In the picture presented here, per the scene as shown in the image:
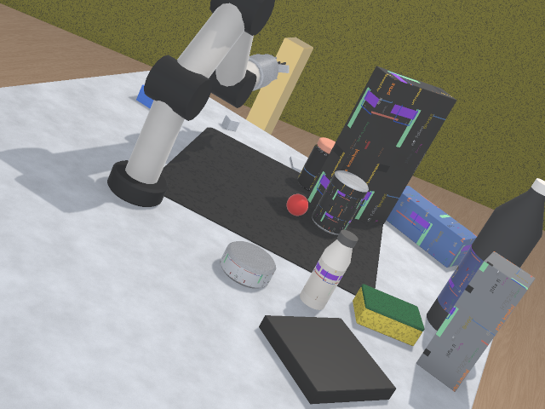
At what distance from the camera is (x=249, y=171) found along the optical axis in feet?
5.160

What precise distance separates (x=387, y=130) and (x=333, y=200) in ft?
0.609

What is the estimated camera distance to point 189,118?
1.185m

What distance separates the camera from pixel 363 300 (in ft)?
4.030

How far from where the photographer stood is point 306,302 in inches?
47.07

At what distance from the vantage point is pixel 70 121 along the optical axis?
1.398 m

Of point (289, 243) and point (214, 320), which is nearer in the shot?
point (214, 320)

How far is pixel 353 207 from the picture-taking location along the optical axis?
4.785 feet

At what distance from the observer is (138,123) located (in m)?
1.537

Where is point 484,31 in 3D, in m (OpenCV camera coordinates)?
(1.314, -1.071, 4.674)

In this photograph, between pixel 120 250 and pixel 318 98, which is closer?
pixel 120 250

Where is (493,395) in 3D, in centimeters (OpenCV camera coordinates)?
(86.7, 75.0, 295.3)

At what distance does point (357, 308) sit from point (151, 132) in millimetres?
439

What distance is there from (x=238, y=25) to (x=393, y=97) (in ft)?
1.289

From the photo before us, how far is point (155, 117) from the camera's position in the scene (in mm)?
1184

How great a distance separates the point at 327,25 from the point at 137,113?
319.4 centimetres

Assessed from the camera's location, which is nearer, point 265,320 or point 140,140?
point 265,320
